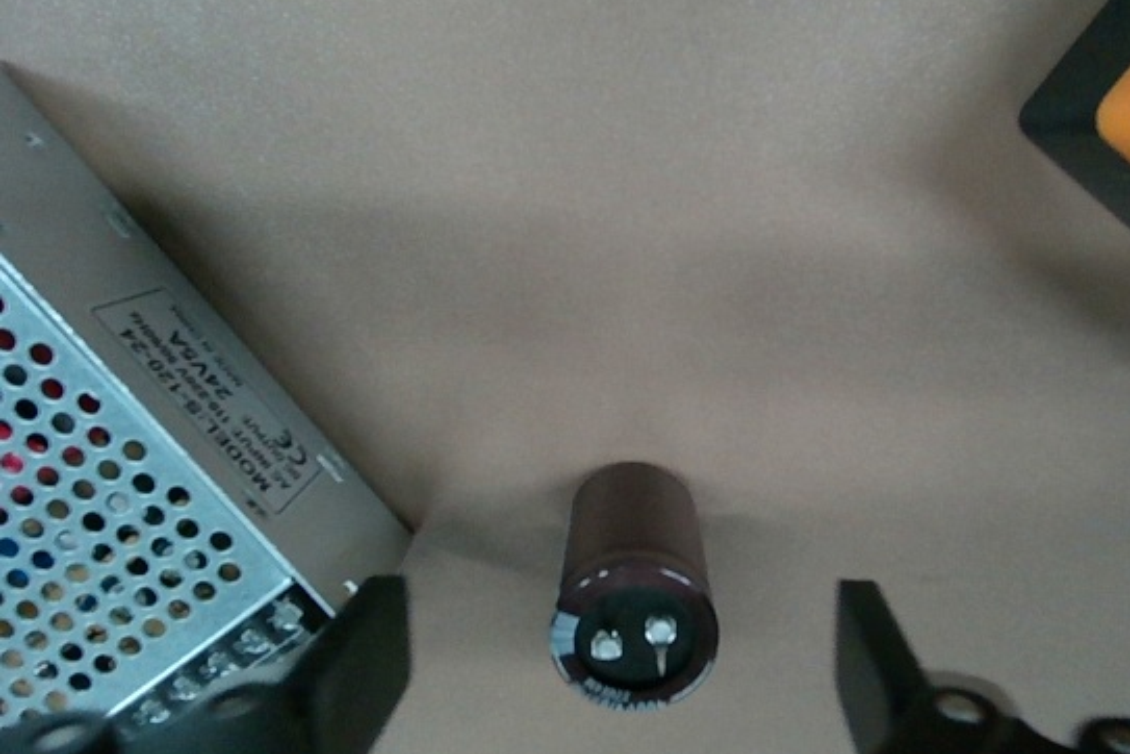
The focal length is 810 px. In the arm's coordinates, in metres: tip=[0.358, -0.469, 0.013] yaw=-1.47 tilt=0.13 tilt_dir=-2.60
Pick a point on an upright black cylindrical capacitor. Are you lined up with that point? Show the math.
Upright black cylindrical capacitor: at (635, 592)
Spot straight below the gripper: (621, 632)
Error right in the picture ≈ 0.003 m
Error up in the picture ≈ 0.021 m
Picture right, in the arm's axes = (cos(yaw), sin(yaw)) = (cos(-1.47), sin(-1.47)) = (0.101, -0.995)
Picture up, in the arm's axes = (-sin(yaw), cos(yaw)) = (0.995, 0.101)
Move = error right · picture right + error up · picture up = 0.003 · (0.101, -0.995) + 0.021 · (0.995, 0.101) = (0.021, -0.001) m
Goal = tip + move = (0.358, -0.469) + (0.021, -0.001) = (0.379, -0.470) m
Length of the move = √(0.021² + (-0.001)²) = 0.021 m
Lined up (within 0.02 m)? 0.021 ≥ 0.02, so no
